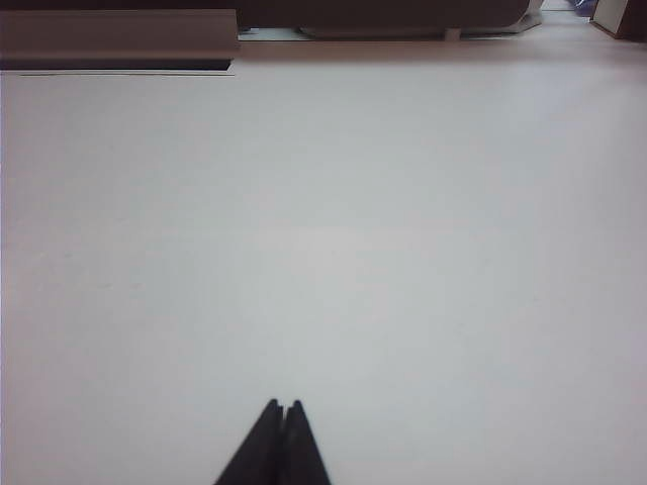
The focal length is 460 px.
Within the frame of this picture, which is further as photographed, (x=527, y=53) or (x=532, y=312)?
(x=527, y=53)

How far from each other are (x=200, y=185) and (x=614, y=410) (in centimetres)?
32.3

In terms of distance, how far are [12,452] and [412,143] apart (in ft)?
1.24

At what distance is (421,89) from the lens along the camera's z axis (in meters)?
0.56

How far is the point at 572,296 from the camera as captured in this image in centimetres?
28.3

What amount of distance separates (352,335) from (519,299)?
0.350 ft

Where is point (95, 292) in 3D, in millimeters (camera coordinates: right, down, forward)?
(-146, 32, 288)

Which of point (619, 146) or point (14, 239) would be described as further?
point (619, 146)

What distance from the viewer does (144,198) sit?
1.223 feet

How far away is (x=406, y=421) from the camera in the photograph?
219 mm

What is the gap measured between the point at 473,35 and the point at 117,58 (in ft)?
1.78

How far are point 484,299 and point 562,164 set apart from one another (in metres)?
0.20

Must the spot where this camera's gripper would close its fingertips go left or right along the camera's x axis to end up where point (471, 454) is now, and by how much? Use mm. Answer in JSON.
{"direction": "right", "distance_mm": 72}

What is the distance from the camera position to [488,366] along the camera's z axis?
0.798 ft

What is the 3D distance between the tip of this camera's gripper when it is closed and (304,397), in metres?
0.14

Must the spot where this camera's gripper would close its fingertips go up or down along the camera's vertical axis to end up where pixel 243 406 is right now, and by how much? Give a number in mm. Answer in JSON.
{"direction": "down", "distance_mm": 44}

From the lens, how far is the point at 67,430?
21.6 cm

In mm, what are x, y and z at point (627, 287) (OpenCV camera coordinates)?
(187, 29, 289)

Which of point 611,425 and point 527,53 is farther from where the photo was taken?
point 527,53

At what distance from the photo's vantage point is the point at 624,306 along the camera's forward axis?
0.908 feet

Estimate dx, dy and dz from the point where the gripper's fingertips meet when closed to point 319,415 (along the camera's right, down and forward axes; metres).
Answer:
(0.004, 0.047, 0.126)

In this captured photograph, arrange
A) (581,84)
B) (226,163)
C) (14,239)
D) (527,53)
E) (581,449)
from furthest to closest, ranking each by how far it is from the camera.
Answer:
(527,53) > (581,84) > (226,163) > (14,239) > (581,449)

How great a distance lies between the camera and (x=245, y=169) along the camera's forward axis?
40.9 cm

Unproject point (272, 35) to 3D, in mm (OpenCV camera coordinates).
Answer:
(-92, -333, 749)

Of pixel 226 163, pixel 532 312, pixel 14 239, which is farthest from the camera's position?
pixel 226 163

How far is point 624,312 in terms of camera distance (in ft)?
0.90

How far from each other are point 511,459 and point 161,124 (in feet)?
1.43
